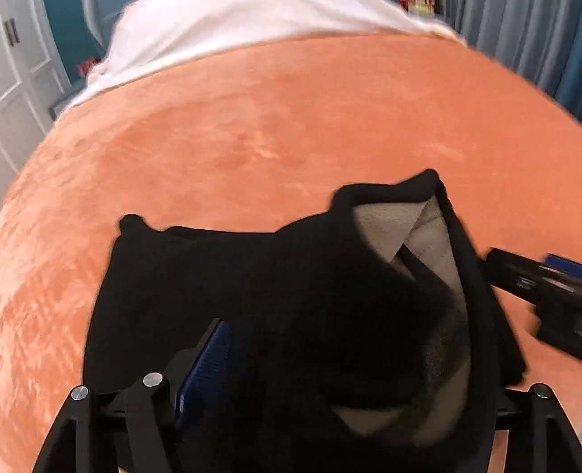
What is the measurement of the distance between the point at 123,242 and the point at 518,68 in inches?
87.46

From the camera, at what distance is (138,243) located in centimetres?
28.0

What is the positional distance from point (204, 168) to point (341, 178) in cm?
19.4

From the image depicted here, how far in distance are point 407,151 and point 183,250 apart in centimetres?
32.7

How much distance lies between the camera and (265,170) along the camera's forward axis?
0.364m

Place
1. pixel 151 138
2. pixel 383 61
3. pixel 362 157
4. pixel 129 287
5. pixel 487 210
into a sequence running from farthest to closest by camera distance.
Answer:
pixel 383 61 > pixel 151 138 > pixel 362 157 > pixel 487 210 > pixel 129 287

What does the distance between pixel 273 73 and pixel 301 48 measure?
0.264 meters

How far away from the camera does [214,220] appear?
1.046 feet

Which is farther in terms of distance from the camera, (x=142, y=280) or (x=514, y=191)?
(x=514, y=191)

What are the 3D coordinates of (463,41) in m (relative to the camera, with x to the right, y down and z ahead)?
(0.836, -1.026, 0.945)

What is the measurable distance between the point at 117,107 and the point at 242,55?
421 mm

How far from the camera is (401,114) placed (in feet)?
1.438

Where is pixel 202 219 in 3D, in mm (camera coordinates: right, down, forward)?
(-107, -22, 323)

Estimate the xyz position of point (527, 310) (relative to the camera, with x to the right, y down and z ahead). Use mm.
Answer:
(257, 76, 213)

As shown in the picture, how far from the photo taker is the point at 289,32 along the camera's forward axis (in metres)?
0.838

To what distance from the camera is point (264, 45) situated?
0.811m

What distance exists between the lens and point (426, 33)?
0.939 meters

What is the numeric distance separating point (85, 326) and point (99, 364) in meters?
0.094

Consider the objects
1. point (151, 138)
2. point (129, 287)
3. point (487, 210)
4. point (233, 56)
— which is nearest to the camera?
point (129, 287)

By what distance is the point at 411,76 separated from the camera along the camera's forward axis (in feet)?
1.870

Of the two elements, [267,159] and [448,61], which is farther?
[448,61]

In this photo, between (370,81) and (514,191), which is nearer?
(514,191)

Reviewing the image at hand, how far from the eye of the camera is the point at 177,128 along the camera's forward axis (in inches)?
18.91
